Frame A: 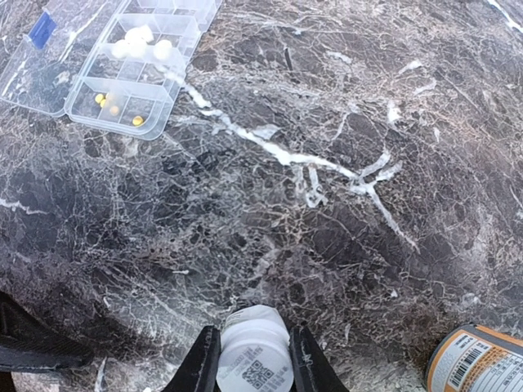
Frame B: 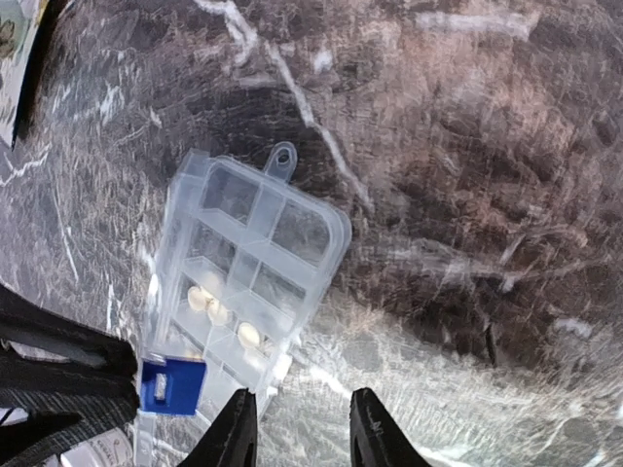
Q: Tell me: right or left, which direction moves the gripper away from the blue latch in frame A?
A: Right.
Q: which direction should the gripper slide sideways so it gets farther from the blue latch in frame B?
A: Right.
